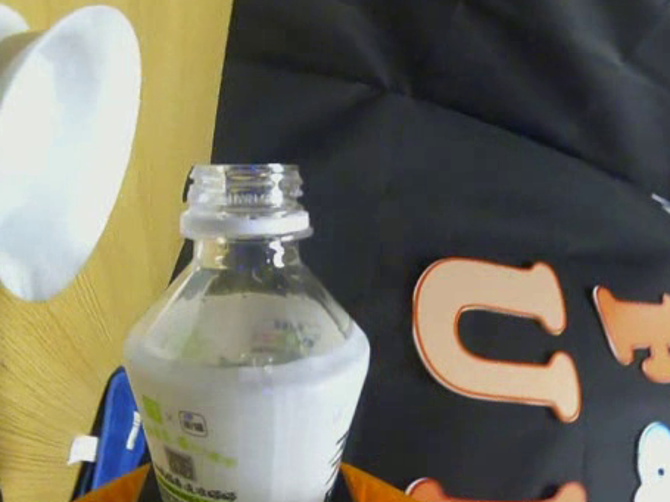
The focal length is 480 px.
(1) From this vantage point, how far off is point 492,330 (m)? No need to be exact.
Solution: Around 0.67 m
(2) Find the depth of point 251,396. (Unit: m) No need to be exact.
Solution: Around 0.08 m
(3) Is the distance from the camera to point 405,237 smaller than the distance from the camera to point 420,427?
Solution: No
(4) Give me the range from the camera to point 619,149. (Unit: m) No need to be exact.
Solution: Around 1.01 m
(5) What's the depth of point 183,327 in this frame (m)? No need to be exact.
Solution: Around 0.09 m
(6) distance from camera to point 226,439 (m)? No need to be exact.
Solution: Around 0.08 m
